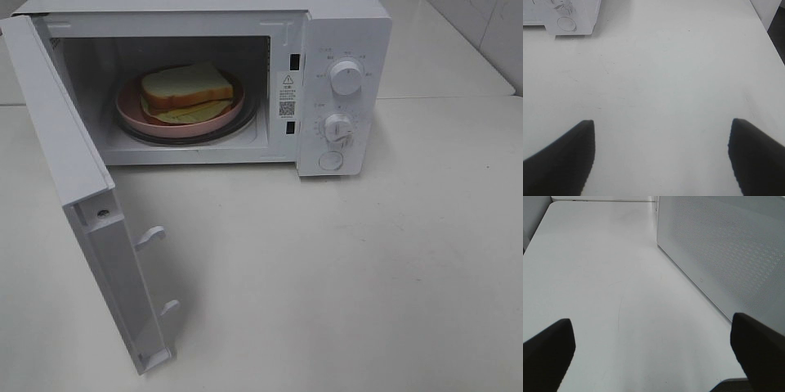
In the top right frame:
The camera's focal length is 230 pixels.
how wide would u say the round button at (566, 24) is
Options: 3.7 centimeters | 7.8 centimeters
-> 3.7 centimeters
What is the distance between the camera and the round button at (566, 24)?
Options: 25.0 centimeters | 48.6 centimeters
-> 48.6 centimeters
